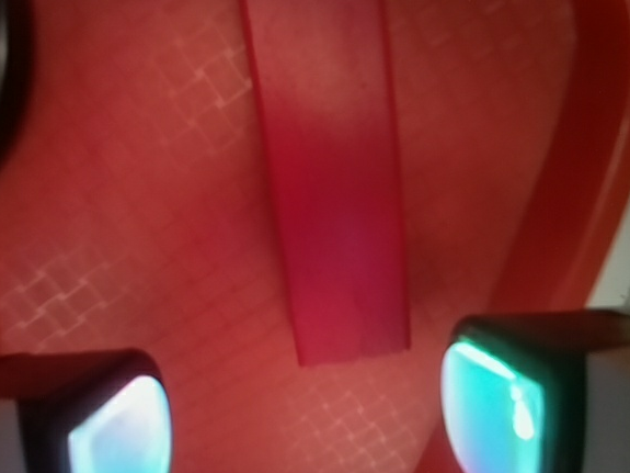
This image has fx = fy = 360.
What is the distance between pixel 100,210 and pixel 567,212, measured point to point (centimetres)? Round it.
12

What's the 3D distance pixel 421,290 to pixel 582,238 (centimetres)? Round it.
4

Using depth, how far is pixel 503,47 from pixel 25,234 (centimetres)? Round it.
13

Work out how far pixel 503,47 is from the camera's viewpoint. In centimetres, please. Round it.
9

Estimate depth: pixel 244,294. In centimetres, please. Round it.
10

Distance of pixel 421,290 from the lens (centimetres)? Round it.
10

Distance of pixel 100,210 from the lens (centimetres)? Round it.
9

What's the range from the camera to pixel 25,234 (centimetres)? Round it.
9

